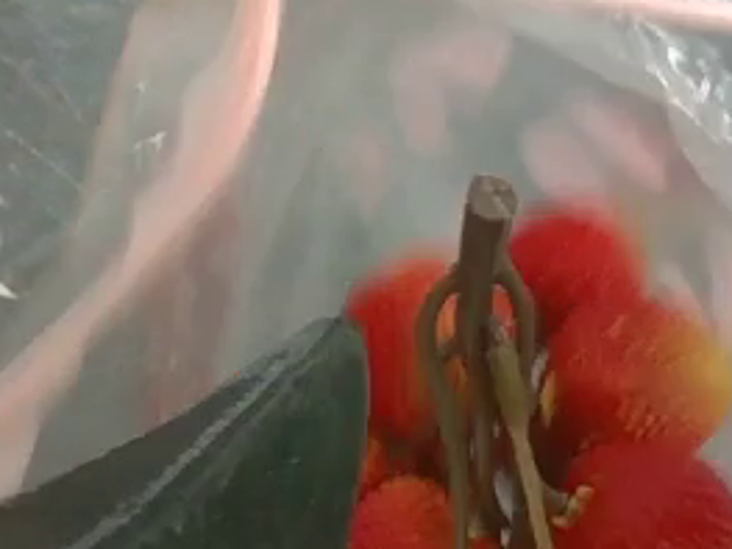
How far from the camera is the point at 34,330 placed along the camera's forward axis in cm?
39.3

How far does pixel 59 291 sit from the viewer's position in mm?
400

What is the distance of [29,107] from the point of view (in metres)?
0.426

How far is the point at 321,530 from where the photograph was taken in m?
0.134

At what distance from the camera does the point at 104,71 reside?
0.442 m

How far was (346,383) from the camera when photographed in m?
0.143

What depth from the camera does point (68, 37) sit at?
44.2 cm
